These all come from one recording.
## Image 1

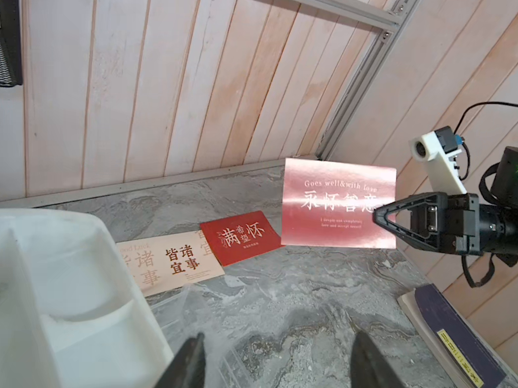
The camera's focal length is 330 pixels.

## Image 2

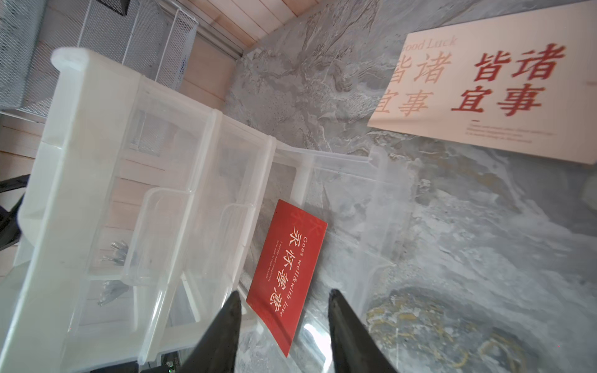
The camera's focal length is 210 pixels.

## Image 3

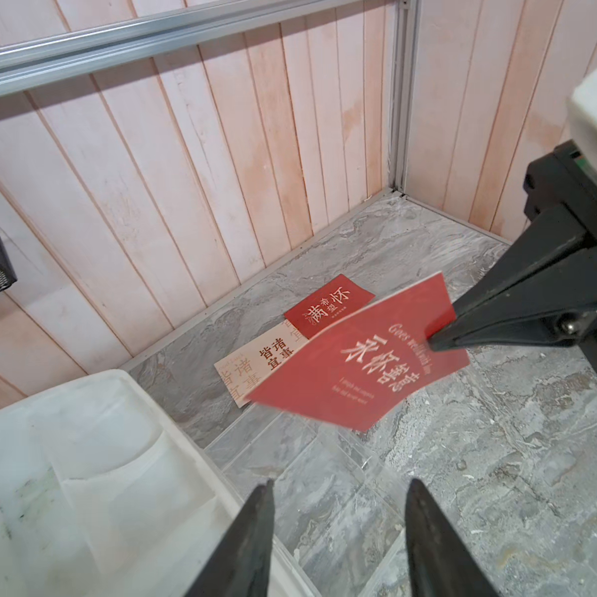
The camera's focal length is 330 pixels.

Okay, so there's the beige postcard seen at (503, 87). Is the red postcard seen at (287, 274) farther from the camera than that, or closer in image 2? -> Farther.
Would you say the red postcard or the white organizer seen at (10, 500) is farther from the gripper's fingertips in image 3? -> The white organizer.
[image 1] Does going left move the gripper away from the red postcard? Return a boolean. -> True
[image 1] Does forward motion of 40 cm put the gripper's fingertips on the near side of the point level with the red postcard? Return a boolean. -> False
